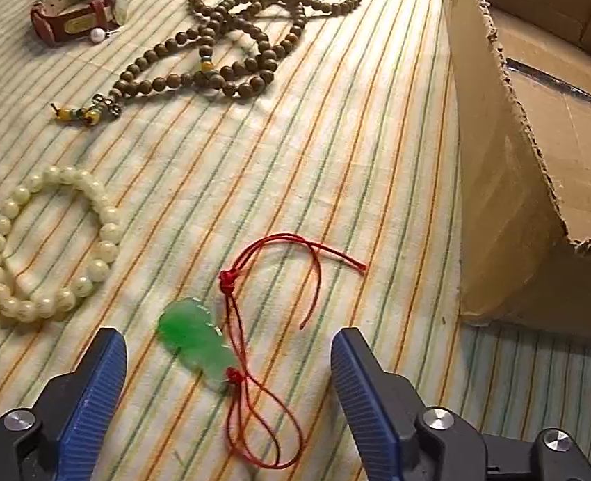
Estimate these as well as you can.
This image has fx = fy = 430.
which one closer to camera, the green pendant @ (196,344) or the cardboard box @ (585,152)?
the green pendant
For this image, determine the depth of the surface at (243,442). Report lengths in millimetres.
114mm
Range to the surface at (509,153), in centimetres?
11.1cm
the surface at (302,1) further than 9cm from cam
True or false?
true
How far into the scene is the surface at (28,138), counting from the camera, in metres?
0.158m
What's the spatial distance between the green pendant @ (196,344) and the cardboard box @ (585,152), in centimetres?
21.6cm
